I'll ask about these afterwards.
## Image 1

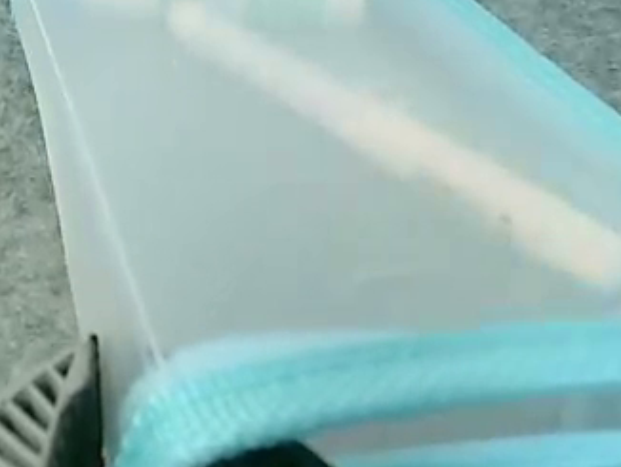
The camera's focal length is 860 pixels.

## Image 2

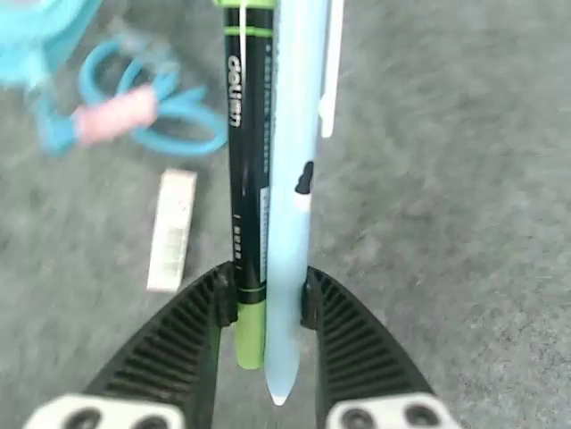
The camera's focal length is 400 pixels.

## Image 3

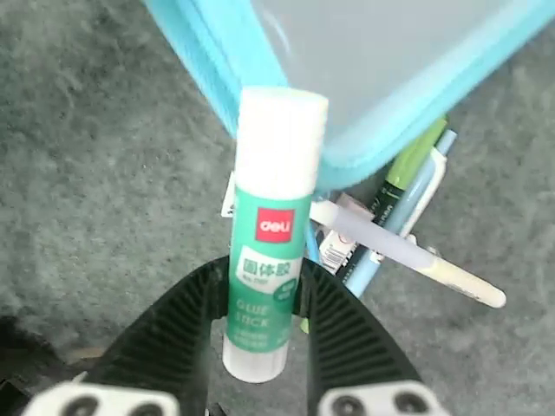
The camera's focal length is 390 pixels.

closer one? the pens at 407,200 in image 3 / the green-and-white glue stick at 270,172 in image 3 The green-and-white glue stick
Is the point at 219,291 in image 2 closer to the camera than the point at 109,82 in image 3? Yes
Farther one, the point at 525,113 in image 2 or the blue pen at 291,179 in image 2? The point at 525,113 in image 2
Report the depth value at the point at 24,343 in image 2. 21.1 cm
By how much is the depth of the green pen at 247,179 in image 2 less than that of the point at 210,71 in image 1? 12.4 cm
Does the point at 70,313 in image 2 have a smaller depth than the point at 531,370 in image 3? Yes
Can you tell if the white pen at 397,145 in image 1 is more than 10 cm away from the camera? Yes
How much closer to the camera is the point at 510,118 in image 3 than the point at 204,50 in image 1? 3.6 cm
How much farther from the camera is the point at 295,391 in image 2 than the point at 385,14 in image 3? 5.8 cm
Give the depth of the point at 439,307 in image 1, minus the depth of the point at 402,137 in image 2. -4.1 cm
